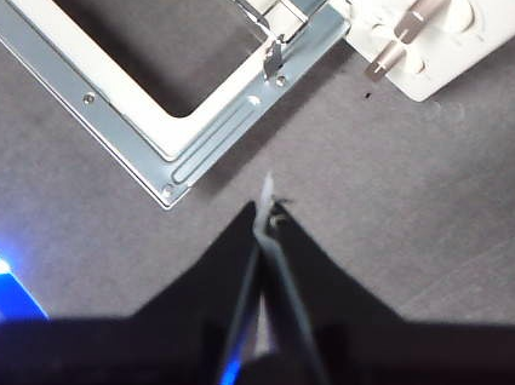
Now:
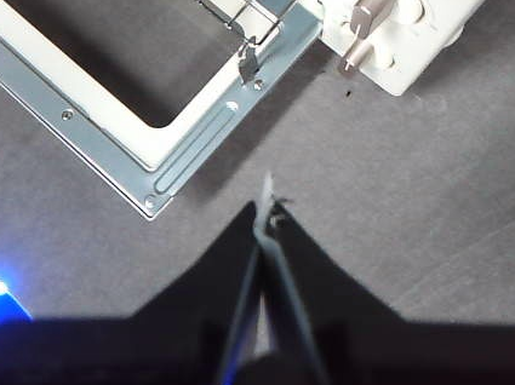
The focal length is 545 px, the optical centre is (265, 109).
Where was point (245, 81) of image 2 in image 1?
[268, 77]
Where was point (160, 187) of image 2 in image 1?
[178, 177]
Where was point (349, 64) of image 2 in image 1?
[380, 67]
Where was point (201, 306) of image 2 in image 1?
on the gripper
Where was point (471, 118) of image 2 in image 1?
[488, 128]
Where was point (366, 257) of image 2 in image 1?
[376, 259]
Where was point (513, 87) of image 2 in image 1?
out of view
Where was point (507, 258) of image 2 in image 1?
[514, 269]
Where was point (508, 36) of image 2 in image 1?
out of view
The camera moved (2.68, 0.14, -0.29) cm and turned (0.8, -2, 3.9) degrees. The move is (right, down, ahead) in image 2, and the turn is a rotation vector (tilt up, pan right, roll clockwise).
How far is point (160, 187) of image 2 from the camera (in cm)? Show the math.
In image 1: (178, 177)
Lens distortion: small
Corrected for the turn = (178, 177) rotated by (-0.8, 2, -3.9) degrees = (202, 189)
Shift in x = 202 - 160 = 42 px
Pixels from centre = 202 - 265 = -63 px
Depth = (focal length * move right - pixels from centre * move ahead) / shift = (545 * 2.68 - (-63) * (-0.29)) / 42 = (1460.6 - 18.27) / 42 = 1442.33 / 42 = 34.3 cm
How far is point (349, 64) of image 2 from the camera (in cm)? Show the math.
In image 1: (380, 67)
Lens distortion: small
Corrected for the turn = (380, 67) rotated by (-0.8, 2, -3.9) degrees = (397, 66)
Shift in x = 397 - 349 = 48 px
Pixels from centre = 397 - 265 = 132 px
Depth = (focal length * move right - pixels from centre * move ahead) / shift = (545 * 2.68 - 132 * (-0.29)) / 48 = (1460.6 - (-38.28)) / 48 = 1498.88 / 48 = 31.2 cm
